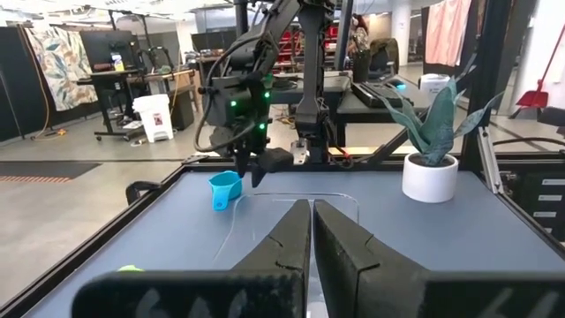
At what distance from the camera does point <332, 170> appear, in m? About 0.762 m.
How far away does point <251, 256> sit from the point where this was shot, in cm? About 6.3 cm.
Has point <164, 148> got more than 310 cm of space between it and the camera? Yes.
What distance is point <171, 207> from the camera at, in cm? About 64.4 cm.
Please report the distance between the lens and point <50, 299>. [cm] About 41.3 cm.
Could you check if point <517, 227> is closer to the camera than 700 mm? Yes.
